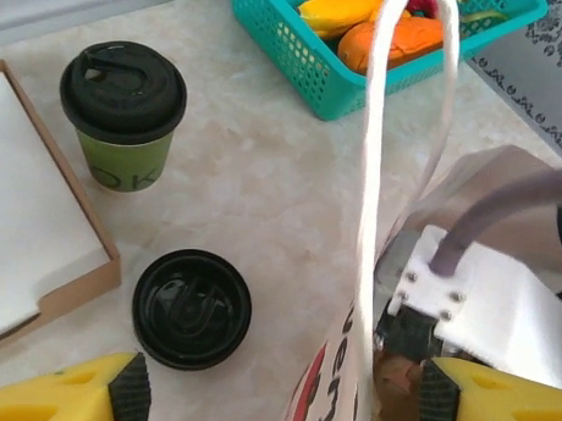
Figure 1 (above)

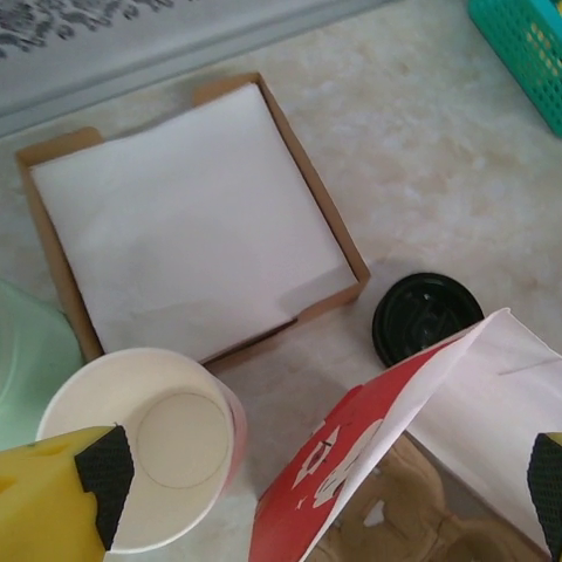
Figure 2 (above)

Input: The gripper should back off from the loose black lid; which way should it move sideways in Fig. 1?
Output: right
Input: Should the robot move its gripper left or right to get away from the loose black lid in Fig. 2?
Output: left
